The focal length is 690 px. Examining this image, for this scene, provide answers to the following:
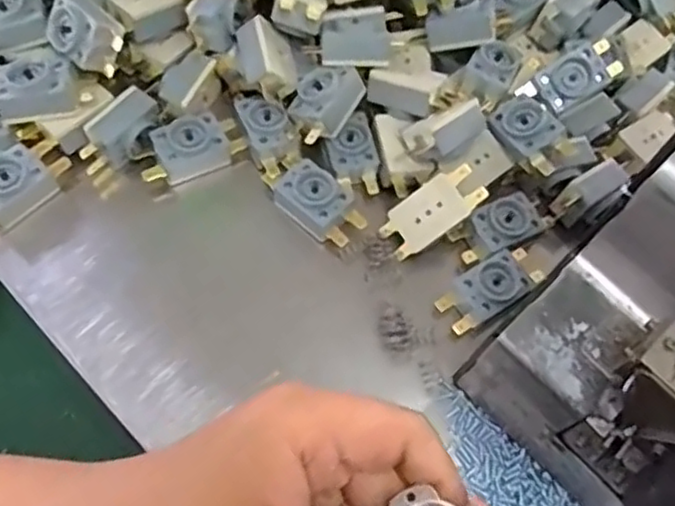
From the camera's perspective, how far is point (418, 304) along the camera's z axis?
35.6 cm

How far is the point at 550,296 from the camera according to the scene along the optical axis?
0.920ft

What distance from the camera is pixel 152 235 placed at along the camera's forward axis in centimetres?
37.3

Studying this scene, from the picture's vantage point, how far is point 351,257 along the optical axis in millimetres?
364

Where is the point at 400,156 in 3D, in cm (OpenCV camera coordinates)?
(3.4, -5.2, 37.2)

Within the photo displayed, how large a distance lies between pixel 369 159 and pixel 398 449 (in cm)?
19.8

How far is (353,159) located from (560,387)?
172 millimetres

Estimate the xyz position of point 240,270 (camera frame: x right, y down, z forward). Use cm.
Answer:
(-5.1, 0.9, 36.4)

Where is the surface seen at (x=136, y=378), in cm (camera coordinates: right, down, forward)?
(-9.6, 6.0, 33.2)

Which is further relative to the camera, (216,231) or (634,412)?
(216,231)

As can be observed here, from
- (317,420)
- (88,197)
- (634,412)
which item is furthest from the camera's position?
(88,197)

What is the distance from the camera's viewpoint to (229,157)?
15.10 inches

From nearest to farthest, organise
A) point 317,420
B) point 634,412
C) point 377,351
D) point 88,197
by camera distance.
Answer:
1. point 317,420
2. point 634,412
3. point 377,351
4. point 88,197

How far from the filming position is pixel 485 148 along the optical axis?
0.377m

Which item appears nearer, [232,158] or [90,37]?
[90,37]

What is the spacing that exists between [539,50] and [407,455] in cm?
28.6

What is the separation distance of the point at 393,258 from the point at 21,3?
23.9cm

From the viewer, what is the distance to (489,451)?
32.7 cm

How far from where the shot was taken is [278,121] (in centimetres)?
37.9

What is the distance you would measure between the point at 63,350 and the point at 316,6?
21.9 cm

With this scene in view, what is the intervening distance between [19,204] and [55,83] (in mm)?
64

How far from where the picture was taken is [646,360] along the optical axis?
245mm

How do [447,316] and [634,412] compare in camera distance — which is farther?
[447,316]
